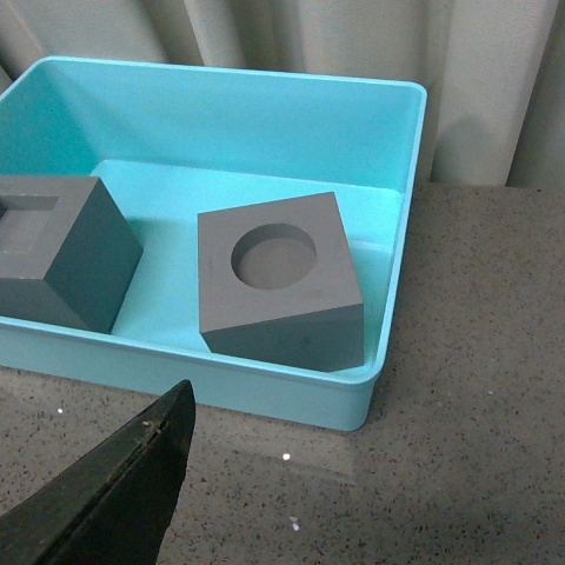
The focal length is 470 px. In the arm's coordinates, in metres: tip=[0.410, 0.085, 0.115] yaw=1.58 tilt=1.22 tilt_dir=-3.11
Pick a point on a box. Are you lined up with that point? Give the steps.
Box: pixel (183, 141)
Where the gripper would land, going straight down: (380, 562)
Offset right in the picture ≈ -0.160 m
Offset up in the picture ≈ 0.321 m
Picture right, in the arm's axes = (cos(yaw), sin(yaw)) = (cos(1.58), sin(1.58)) = (-0.009, 1.000)
Picture up, in the arm's axes = (-sin(yaw), cos(yaw)) = (-1.000, -0.009)
Move = offset right × picture right + offset up × picture up = -0.160 × (-0.009, 1.000) + 0.321 × (-1.000, -0.009) = (-0.320, -0.163) m
Target = tip + move = (0.410, 0.085) + (-0.320, -0.163) = (0.090, -0.078) m
Distance to move = √((-0.320)² + (-0.163)²) = 0.359 m
Lined up (within 0.02 m)? 0.359 ≥ 0.02, so no
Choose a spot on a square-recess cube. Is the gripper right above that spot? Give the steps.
Square-recess cube: pixel (52, 252)
Where the gripper would land, going straight down: (380, 562)
Offset right in the picture ≈ -0.191 m
Offset up in the picture ≈ 0.150 m
Picture right, in the arm's axes = (cos(yaw), sin(yaw)) = (cos(1.58), sin(1.58)) = (-0.009, 1.000)
Picture up, in the arm's axes = (-sin(yaw), cos(yaw)) = (-1.000, -0.009)
Move = offset right × picture right + offset up × picture up = -0.191 × (-0.009, 1.000) + 0.150 × (-1.000, -0.009) = (-0.148, -0.192) m
Target = tip + move = (0.410, 0.085) + (-0.148, -0.192) = (0.262, -0.107) m
Distance to move = √((-0.148)² + (-0.192)²) = 0.242 m
Lined up (within 0.02 m)? 0.242 ≥ 0.02, so no
